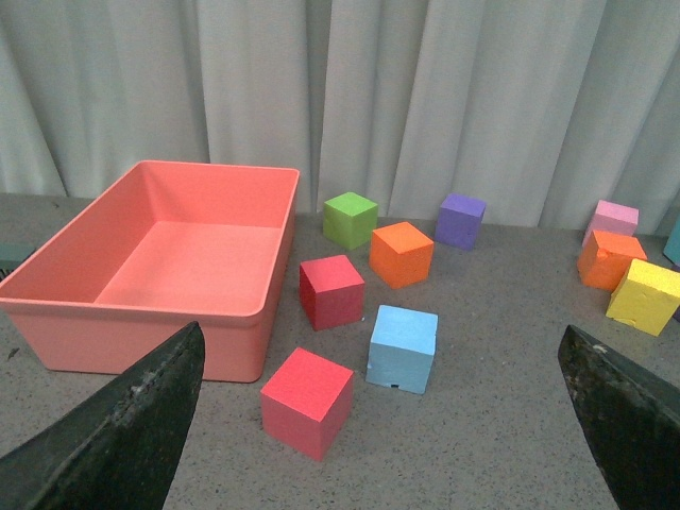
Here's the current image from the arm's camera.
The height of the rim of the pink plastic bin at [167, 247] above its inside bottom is 10.1 cm.
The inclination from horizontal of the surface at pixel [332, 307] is 88°.
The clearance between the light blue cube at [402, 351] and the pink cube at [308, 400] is 4.2 cm.
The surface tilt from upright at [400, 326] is 89°.
